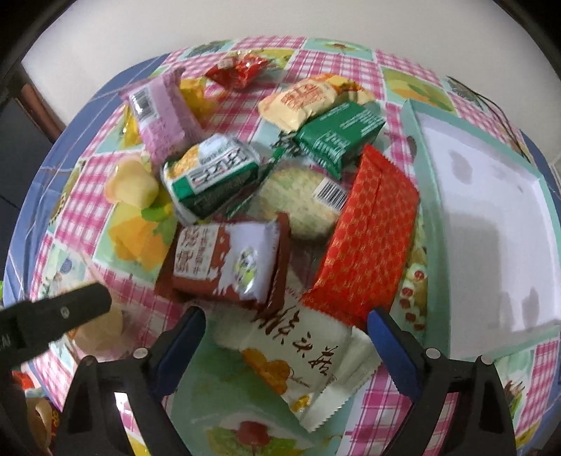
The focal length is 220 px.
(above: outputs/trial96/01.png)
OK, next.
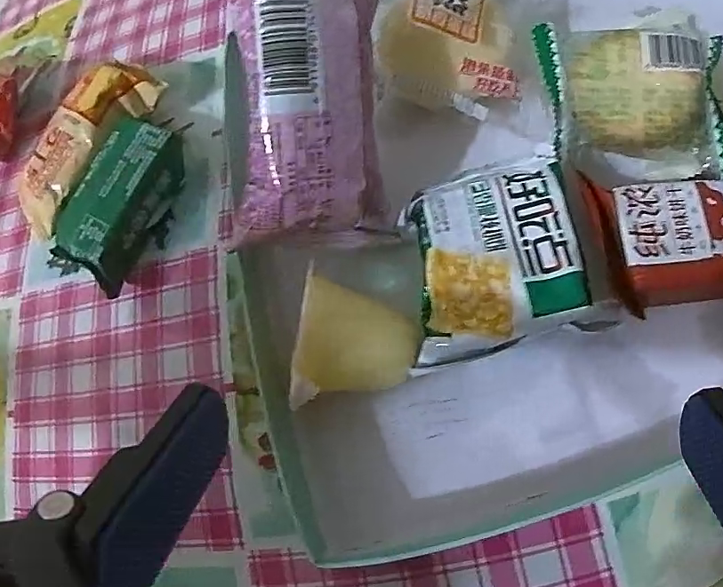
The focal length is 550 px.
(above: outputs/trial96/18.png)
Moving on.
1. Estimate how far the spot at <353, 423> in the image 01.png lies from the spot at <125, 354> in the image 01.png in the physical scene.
approx. 15.9 centimetres
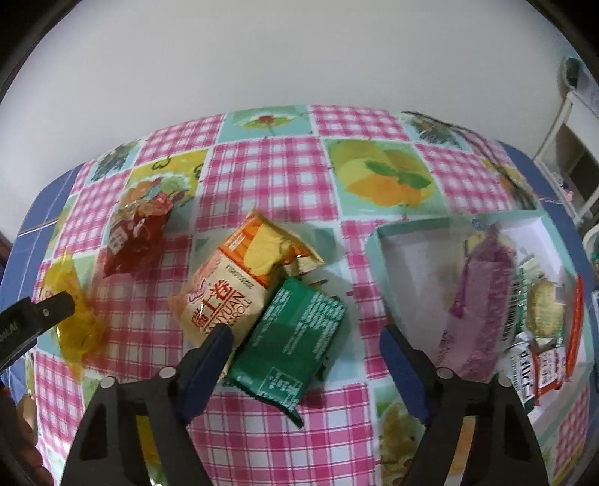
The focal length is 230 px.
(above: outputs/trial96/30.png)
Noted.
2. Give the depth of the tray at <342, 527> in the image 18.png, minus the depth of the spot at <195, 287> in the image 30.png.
4.9 centimetres
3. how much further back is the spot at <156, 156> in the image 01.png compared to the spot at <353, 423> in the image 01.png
approx. 4.4 centimetres
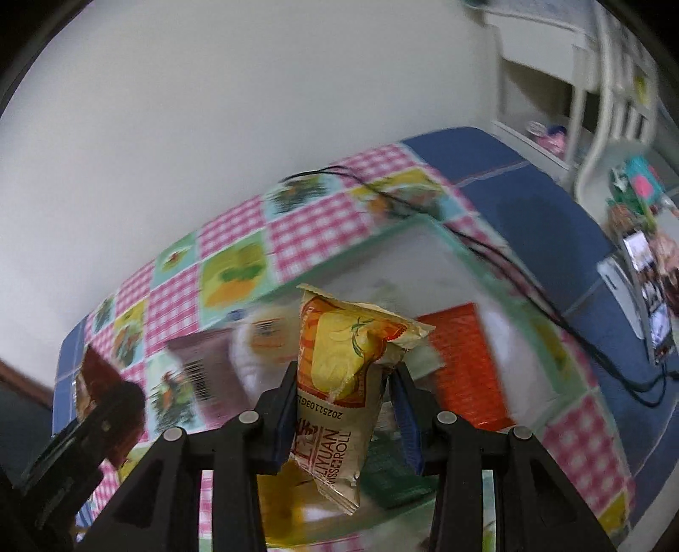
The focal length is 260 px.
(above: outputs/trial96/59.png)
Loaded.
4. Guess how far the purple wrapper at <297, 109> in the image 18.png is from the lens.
approx. 16.4 centimetres
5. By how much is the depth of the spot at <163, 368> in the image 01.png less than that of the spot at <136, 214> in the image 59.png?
28.6 centimetres
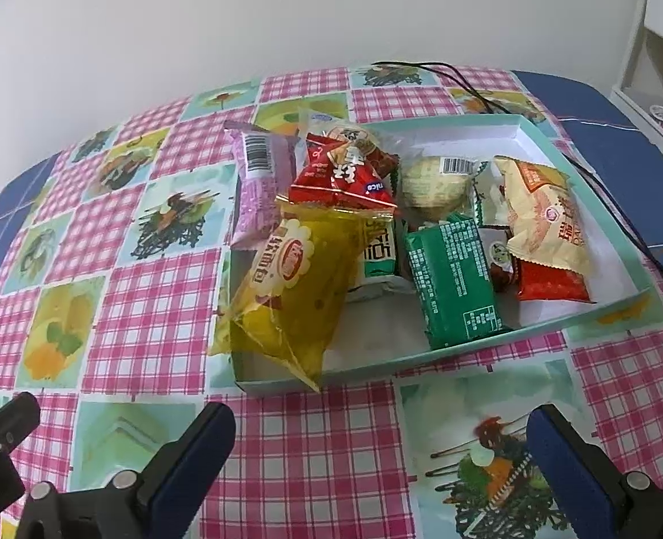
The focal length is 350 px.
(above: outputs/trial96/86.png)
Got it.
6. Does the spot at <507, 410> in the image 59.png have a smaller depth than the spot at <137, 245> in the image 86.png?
yes
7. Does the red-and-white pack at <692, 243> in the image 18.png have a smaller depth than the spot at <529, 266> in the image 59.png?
yes
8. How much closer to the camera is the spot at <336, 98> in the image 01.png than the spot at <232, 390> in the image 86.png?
6.4 centimetres
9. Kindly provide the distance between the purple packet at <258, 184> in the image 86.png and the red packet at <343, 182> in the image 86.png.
approx. 5.9 centimetres
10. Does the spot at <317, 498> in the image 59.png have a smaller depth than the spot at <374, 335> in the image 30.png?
no
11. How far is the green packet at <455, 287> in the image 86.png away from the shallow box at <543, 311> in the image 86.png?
approx. 8.4 centimetres
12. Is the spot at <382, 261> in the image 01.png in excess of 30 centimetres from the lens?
no
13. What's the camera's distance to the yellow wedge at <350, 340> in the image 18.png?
approx. 16.7 centimetres
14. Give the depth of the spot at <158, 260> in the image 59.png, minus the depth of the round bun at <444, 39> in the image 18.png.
21.5 centimetres
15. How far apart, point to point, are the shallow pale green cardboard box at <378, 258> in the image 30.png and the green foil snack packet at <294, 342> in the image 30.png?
approx. 7.5 centimetres
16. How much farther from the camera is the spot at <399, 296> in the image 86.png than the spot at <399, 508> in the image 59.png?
9.1 centimetres
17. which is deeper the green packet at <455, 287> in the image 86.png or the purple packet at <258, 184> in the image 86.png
the purple packet
